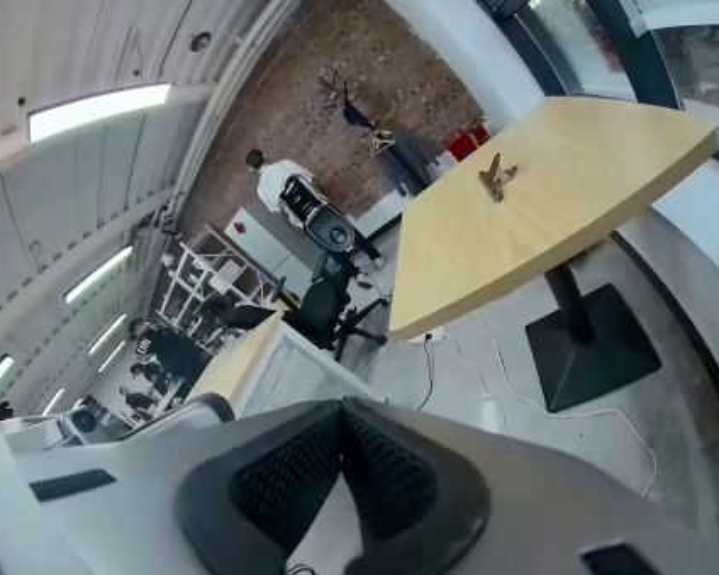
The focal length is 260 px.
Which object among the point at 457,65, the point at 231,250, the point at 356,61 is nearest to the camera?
the point at 457,65

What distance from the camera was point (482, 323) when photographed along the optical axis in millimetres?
1207

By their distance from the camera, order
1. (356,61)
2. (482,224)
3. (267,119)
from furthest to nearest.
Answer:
(267,119) → (356,61) → (482,224)

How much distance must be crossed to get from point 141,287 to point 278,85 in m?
4.96

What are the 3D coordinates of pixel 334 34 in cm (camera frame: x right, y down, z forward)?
(-21.2, -255.3, 191.9)

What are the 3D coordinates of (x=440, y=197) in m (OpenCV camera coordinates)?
(0.238, -0.260, 0.711)

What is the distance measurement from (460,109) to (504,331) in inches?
92.12

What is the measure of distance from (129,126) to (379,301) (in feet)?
10.04

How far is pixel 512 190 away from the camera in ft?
1.46

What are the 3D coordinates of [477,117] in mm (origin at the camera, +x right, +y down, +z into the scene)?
(1243, -1728, 2229)

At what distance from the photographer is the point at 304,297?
185.4cm

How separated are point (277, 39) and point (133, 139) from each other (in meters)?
1.94

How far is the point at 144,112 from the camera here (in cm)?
181.5

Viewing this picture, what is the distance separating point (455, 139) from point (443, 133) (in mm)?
791

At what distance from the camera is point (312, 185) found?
2.24 metres

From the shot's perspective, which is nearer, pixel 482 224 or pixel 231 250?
pixel 482 224

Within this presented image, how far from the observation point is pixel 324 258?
158.2 cm

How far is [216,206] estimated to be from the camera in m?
3.50

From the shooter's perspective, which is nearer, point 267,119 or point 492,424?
point 492,424

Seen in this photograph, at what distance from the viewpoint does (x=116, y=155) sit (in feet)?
6.19

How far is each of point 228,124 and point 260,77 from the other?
763 millimetres

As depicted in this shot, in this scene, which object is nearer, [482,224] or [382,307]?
[482,224]

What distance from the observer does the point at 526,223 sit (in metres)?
0.36
